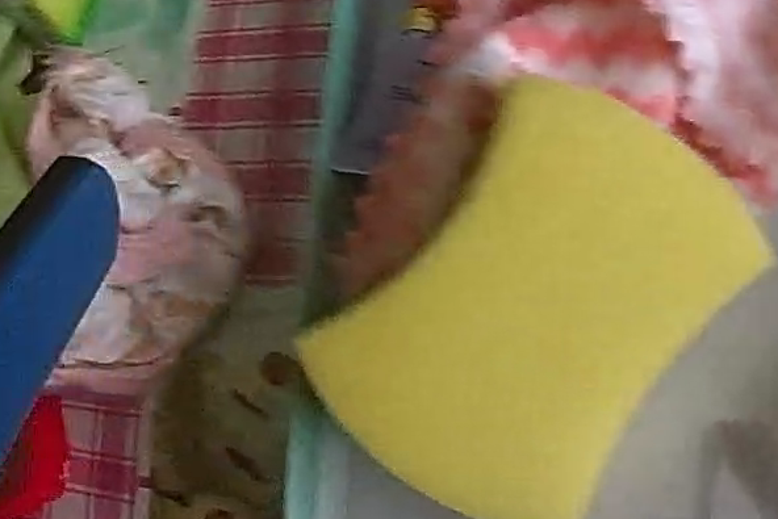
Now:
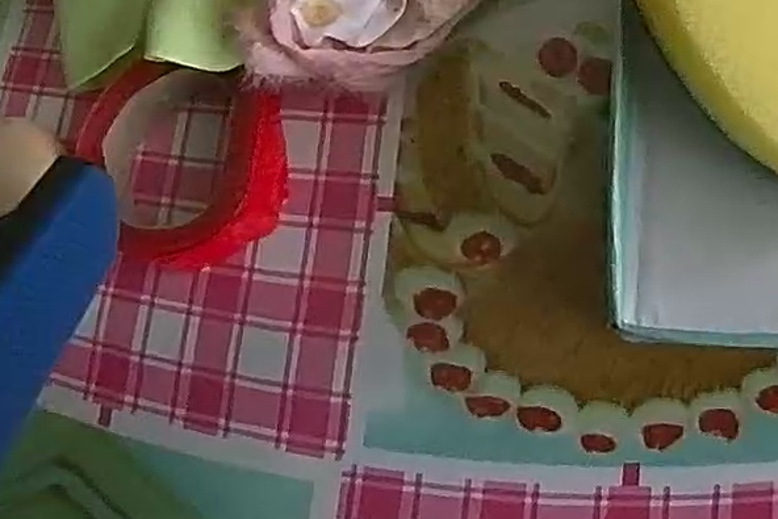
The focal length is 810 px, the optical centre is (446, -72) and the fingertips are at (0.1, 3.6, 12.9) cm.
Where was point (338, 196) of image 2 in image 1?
[109, 473]
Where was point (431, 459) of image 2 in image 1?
out of view
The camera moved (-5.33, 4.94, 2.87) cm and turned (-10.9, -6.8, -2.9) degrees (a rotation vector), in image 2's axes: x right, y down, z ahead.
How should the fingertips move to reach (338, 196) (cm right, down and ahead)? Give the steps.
Match in image 1: (109, 473)
Lens distortion: too large to triangulate
Depth ≈ 18.3 cm
Right of the camera ≈ -2.6 cm
Down from the camera ≈ 6.3 cm
From the fingertips = (right, down, depth) - fingertips = (-2.6, 6.3, 18.3) - (0.1, 3.6, 12.9) = (-2.7, 2.7, 5.4) cm
Would closing now pinch that exact spot? no
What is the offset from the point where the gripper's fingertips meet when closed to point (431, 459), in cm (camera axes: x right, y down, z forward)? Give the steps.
Match in image 1: out of view, so can't triangulate
Depth ≈ 14.5 cm
Right of the camera ≈ -0.3 cm
Down from the camera ≈ 11.2 cm
From the fingertips = (right, down, depth) - fingertips = (-0.3, 11.2, 14.5) - (0.1, 3.6, 12.9) = (-0.4, 7.6, 1.6) cm
Would closing now pinch that exact spot? no
